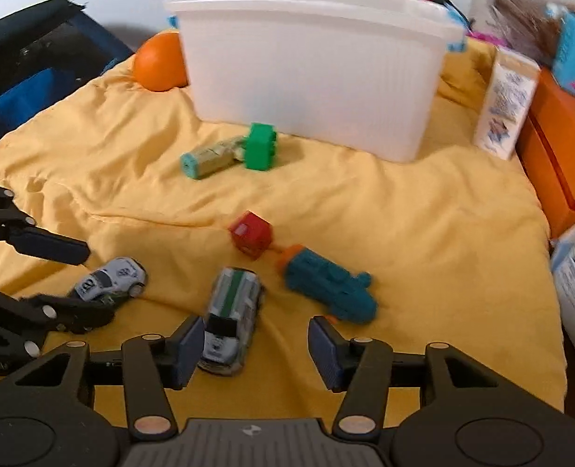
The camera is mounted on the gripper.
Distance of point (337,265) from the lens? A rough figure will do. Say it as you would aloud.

two hundred millimetres

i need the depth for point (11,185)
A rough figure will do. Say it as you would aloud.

two hundred seventy-two millimetres

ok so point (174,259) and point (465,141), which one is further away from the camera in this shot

point (465,141)

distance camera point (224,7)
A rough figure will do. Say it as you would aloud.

two hundred forty-two millimetres

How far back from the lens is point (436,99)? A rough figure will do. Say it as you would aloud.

three hundred ninety-eight millimetres

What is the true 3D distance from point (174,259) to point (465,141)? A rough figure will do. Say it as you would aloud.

three hundred twenty-two millimetres

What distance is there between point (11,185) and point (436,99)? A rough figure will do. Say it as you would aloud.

five hundred seven millimetres

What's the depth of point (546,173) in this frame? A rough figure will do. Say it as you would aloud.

two hundred seventy-five millimetres

